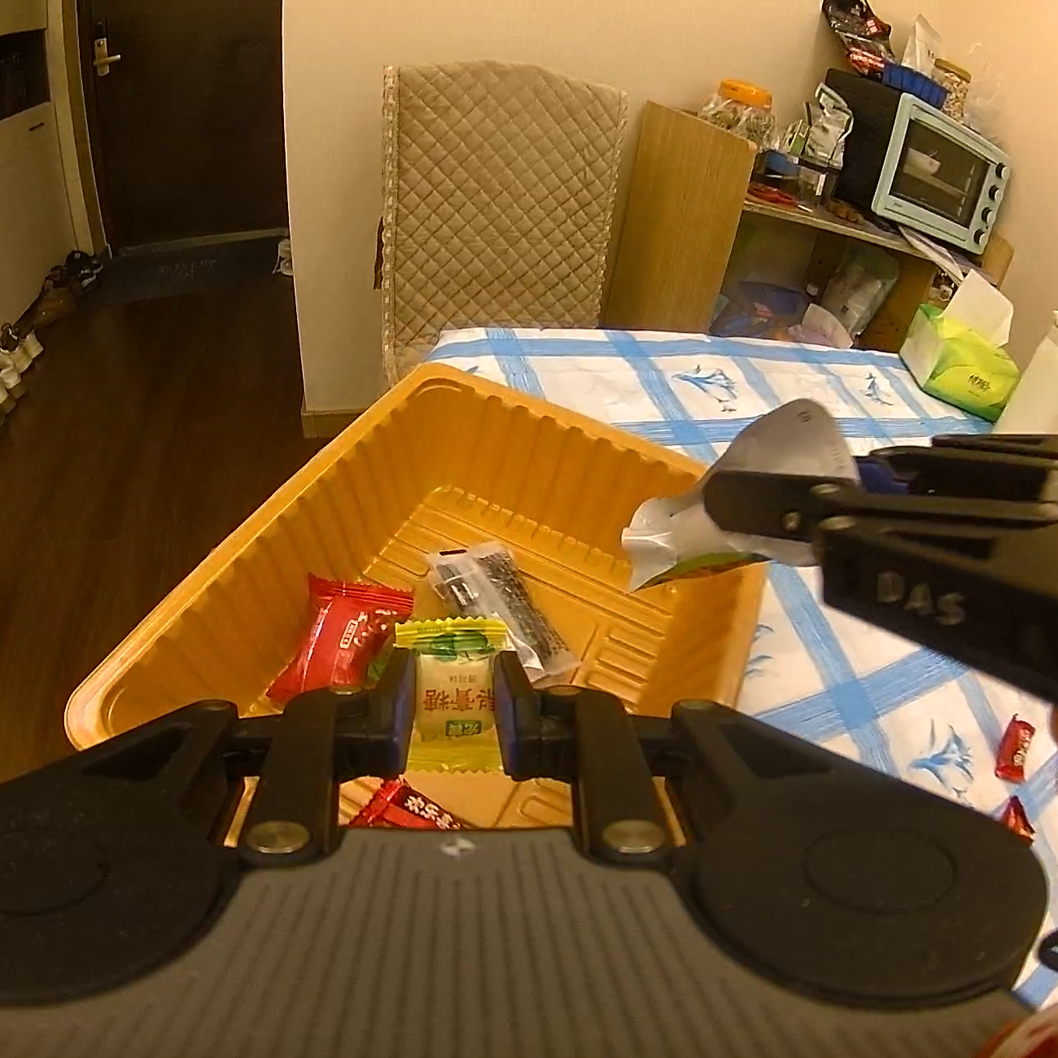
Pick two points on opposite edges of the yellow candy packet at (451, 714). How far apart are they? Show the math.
True span: about 3.9 cm
Edges: (451, 618), (451, 769)
Span in pixels = 769 - 618 = 151 px
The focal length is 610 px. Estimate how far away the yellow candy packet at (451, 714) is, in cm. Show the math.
Distance = focal length * true span / span in pixels = 610 * 3.9 / 151 = 15.8 cm
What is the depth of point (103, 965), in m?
0.035
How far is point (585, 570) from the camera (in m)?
0.331
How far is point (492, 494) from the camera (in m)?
0.358
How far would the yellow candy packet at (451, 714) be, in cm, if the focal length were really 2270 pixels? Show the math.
Distance = focal length * true span / span in pixels = 2270 * 3.9 / 151 = 58.6 cm
